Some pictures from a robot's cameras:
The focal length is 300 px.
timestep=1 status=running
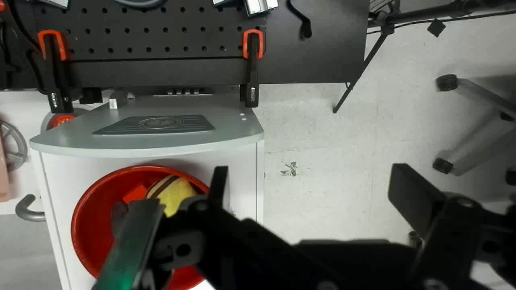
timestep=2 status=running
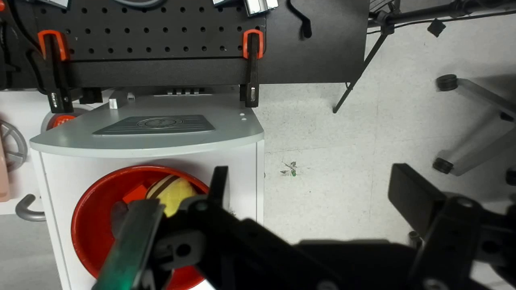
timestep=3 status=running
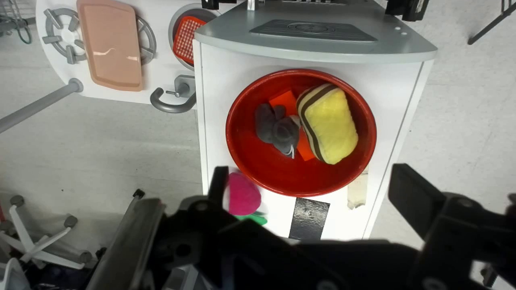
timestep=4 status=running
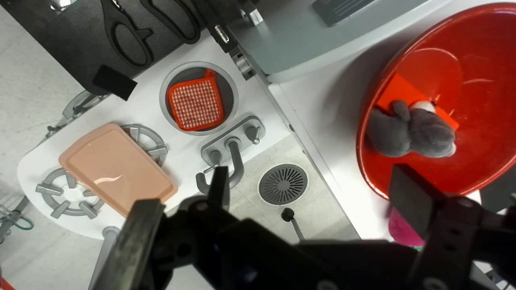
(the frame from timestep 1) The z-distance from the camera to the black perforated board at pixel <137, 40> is 40.6 centimetres.
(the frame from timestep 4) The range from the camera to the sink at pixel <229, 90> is 62.8 centimetres.
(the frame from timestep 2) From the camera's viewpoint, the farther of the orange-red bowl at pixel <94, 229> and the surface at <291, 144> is the surface at <291, 144>.
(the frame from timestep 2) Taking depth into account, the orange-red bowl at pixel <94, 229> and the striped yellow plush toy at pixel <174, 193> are 11.1 centimetres apart.
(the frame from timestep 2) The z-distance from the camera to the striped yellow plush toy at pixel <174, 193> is 29.3 centimetres.
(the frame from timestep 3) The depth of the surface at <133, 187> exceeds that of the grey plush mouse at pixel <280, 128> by 148.0 centimetres.
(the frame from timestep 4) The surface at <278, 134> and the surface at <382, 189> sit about 46.1 centimetres from each other.
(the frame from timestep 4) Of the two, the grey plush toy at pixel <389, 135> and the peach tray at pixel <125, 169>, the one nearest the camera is the grey plush toy.
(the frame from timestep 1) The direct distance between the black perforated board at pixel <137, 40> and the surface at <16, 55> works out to 16.7 centimetres.
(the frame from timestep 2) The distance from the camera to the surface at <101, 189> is 30.0 centimetres.
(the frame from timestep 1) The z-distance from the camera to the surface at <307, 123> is 120.0 centimetres.
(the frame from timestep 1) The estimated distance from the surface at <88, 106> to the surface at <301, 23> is 52.9 centimetres.
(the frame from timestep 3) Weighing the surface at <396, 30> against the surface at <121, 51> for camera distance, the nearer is the surface at <396, 30>.
